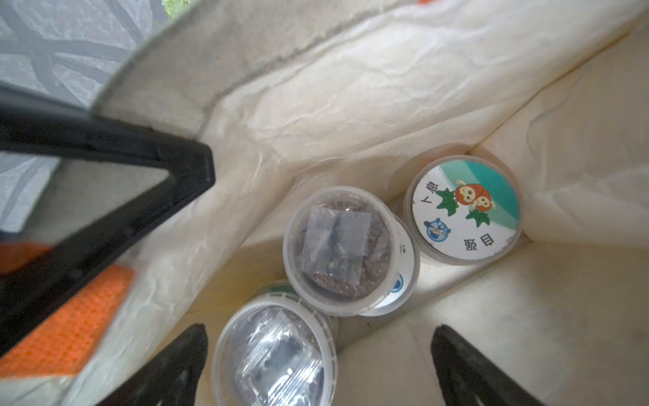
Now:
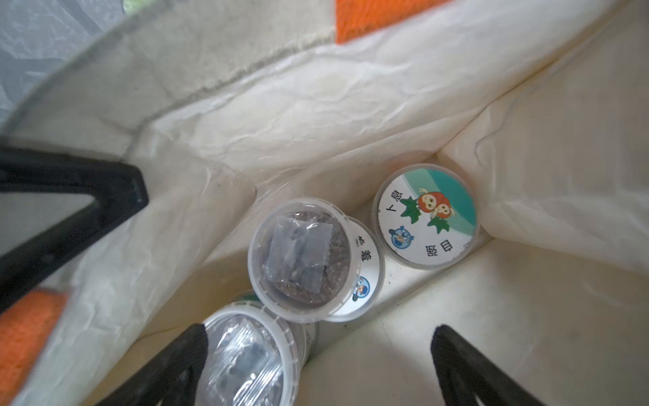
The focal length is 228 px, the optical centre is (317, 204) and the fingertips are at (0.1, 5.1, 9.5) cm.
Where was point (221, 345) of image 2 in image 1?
[255, 337]
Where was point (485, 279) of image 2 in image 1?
[524, 283]
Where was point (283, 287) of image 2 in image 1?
[319, 279]
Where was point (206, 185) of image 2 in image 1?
[257, 169]
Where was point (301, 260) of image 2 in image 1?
[337, 251]
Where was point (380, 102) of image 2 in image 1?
[445, 76]
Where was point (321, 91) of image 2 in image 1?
[389, 61]
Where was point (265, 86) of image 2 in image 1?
[335, 56]
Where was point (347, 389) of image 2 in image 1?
[372, 389]
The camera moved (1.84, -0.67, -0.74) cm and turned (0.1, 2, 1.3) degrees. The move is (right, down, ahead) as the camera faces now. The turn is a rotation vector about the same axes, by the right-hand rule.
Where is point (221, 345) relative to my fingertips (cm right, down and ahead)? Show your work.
Same point in image 1: (255, 337)
Lens distortion: small
Corrected for the turn = (255, 337) rotated by (-0.1, -2, -1.3) degrees = (249, 340)
Parallax in x = 249 - 221 = 28 px
Pixels from centre = 249 - 317 = -68 px
Depth = (focal length × move right - pixels from centre × move ahead) / parallax = (228 × 1.84 - (-68) × (-0.74)) / 28 = (419.52 - 50.32) / 28 = 369.2 / 28 = 13.2 cm
Right of the camera ≈ -5.5 cm
Down from the camera ≈ 7.6 cm
Offset = (right, down, depth) - fingertips = (-5.5, 7.6, 13.2) - (0.1, 5.1, 9.5) = (-5.6, 2.5, 3.7) cm
Would the fingertips close on that exact spot? no
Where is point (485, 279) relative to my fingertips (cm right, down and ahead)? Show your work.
Same point in image 1: (524, 283)
Lens distortion: small
Corrected for the turn = (524, 283) rotated by (-0.1, -2, -1.3) degrees = (512, 277)
Parallax in x = 512 - 485 = 27 px
Pixels from centre = 512 - 317 = 195 px
Depth = (focal length × move right - pixels from centre × move ahead) / parallax = (228 × 1.84 - 195 × (-0.74)) / 27 = (419.52 - (-144.3)) / 27 = 563.82 / 27 = 20.9 cm
Right of the camera ≈ 15.5 cm
Down from the camera ≈ 6.5 cm
Offset = (right, down, depth) - fingertips = (15.5, 6.5, 20.9) - (0.1, 5.1, 9.5) = (15.4, 1.4, 11.4) cm
Would the fingertips close on that exact spot? no
